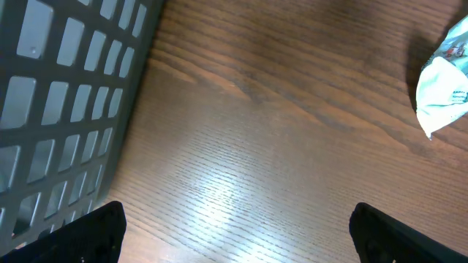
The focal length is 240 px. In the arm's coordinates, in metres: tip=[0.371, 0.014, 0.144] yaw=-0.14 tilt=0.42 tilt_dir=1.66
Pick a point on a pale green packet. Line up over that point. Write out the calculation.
Pale green packet: pixel (442, 83)
Where the gripper would land: (249, 156)
Error right in the image ≈ 0.159 m
Error up in the image ≈ 0.070 m
Image right, in the arm's axes = (cos(yaw), sin(yaw)) = (cos(-0.14), sin(-0.14)) = (0.990, -0.140)
Image up, in the arm's axes = (-sin(yaw), cos(yaw)) = (0.140, 0.990)
Move = error right × image right + error up × image up = 0.159 × (0.990, -0.140) + 0.070 × (0.140, 0.990) = (0.167, 0.047) m
New position = tip + move = (0.371, 0.014) + (0.167, 0.047) = (0.538, 0.061) m
Length of the move = √(0.167² + 0.047²) = 0.173 m
Lined up before the move (within 0.02 m)? 0.173 ≥ 0.02, so no
